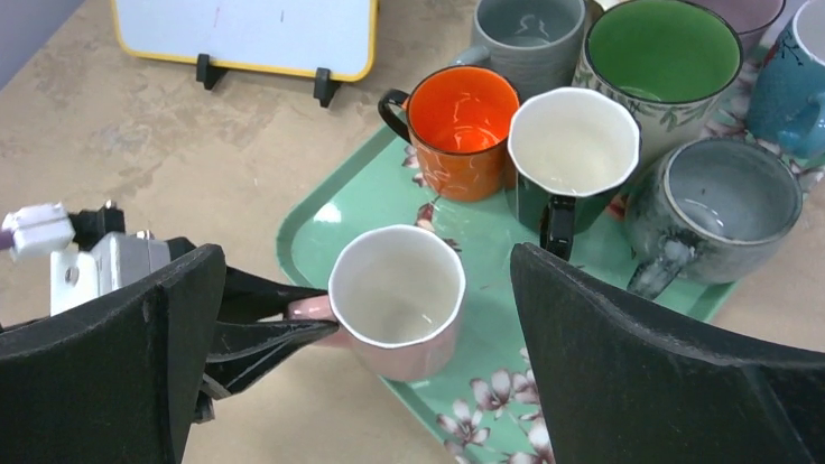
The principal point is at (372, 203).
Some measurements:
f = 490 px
Q: With the camera at the origin and axes x right, y down, z forward, what are the coordinates of the mug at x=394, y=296 in cm?
A: (1.5, 6.6, 34.3)
